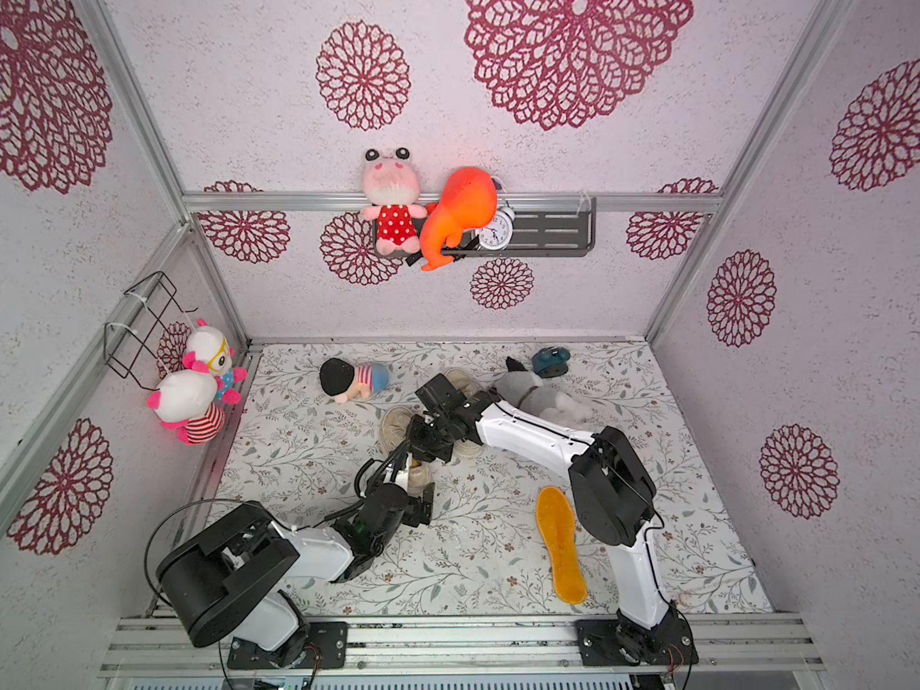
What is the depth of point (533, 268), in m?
1.109
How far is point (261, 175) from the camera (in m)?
0.916
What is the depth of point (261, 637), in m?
0.590
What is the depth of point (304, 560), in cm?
54.5
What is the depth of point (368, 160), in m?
0.862
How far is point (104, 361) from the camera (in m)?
0.695
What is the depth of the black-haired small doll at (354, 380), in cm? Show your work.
Opposite edges: (319, 380), (390, 380)
Physical size ≈ 17.3 cm
Size in pixels = 390 − 319 = 71 px
Focal length ≈ 430 px
Distance from the camera = focal length × physical size ÷ size in pixels = 430 × 17.3 ÷ 71 = 104.8 cm
